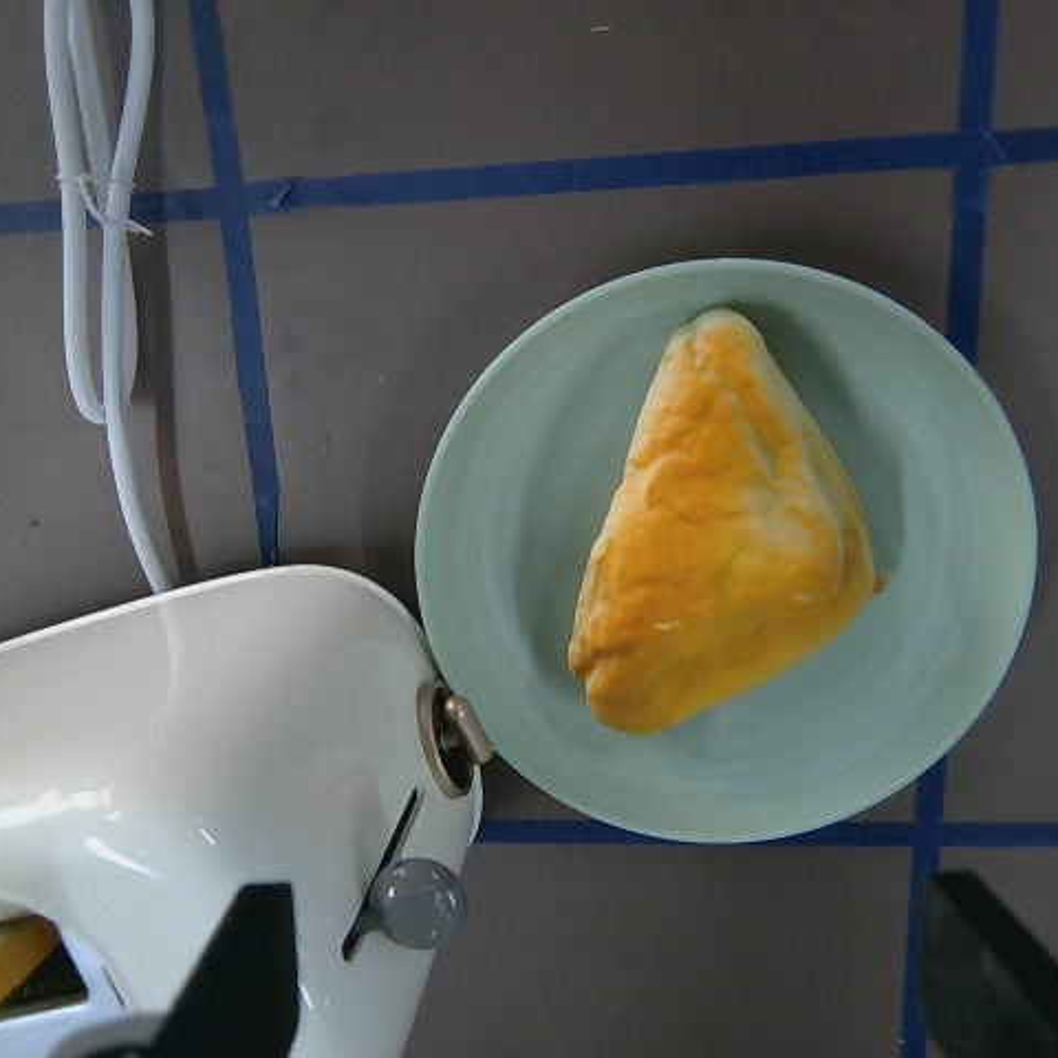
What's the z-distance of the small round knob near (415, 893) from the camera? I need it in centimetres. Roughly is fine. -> 25
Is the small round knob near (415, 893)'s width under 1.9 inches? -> yes
